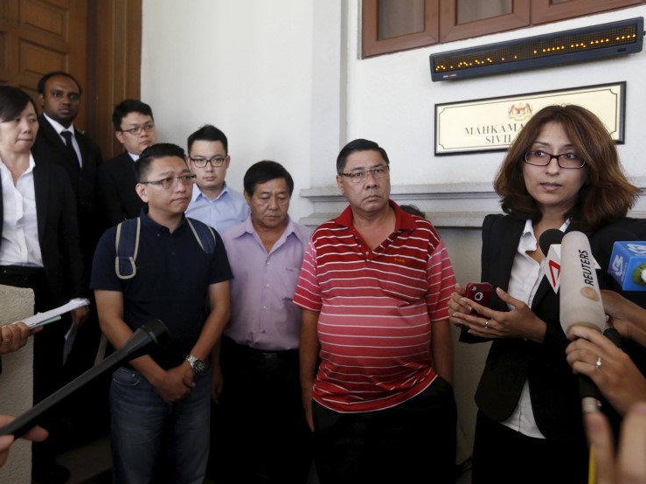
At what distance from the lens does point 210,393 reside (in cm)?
230

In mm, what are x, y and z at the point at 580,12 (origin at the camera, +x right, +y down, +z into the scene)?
(1185, -1058, 2444)

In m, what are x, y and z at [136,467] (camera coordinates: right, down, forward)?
(-0.71, 0.86, 2.01)

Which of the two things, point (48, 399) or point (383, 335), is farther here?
point (383, 335)

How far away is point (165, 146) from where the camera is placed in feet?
7.36

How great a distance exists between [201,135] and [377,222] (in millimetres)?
1317

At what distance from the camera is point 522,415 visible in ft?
4.71

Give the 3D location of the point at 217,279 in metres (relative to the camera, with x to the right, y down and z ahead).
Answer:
(-0.45, 0.16, 2.23)

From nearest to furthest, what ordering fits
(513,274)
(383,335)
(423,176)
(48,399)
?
1. (48,399)
2. (513,274)
3. (383,335)
4. (423,176)

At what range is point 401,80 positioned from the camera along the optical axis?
2951 mm

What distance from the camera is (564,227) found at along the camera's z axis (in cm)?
150

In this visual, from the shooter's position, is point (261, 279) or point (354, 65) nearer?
point (261, 279)

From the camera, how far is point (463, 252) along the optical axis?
2.72m

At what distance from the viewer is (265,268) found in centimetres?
244

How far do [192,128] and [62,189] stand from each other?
1.40 m

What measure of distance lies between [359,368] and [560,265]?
39.5 inches

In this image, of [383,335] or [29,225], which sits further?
[29,225]

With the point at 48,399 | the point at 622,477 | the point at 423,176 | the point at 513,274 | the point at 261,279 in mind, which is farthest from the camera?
the point at 423,176

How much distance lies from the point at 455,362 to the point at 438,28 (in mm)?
1775

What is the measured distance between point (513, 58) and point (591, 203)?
1353 mm

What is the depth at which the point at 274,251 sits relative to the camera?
2459 millimetres

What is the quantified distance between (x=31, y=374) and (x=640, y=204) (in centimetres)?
248

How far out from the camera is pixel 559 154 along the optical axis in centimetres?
148
